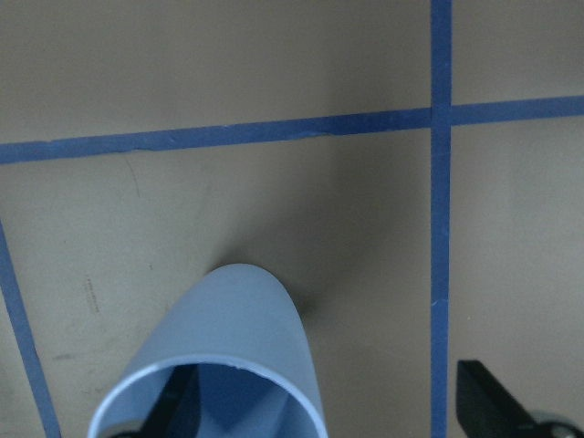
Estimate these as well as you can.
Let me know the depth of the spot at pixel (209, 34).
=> Roughly 0.196 m
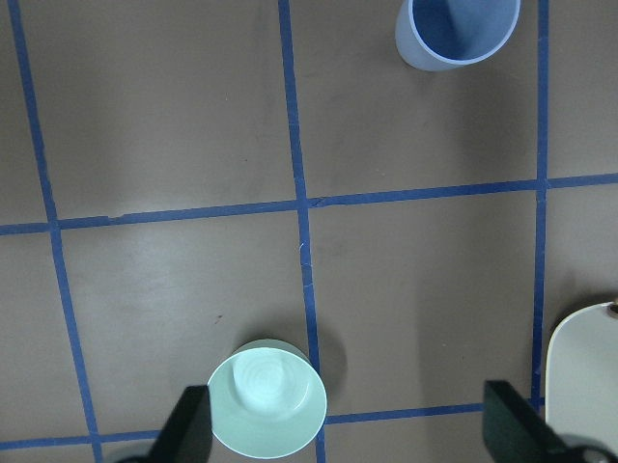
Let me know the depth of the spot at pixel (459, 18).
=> Roughly 0.402 m
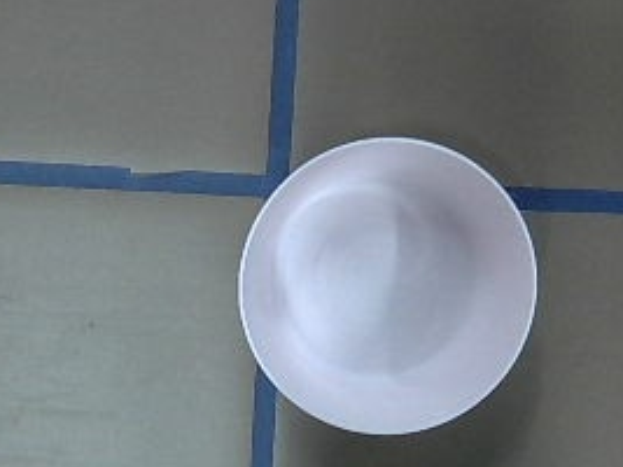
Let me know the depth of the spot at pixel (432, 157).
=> Roughly 0.446 m
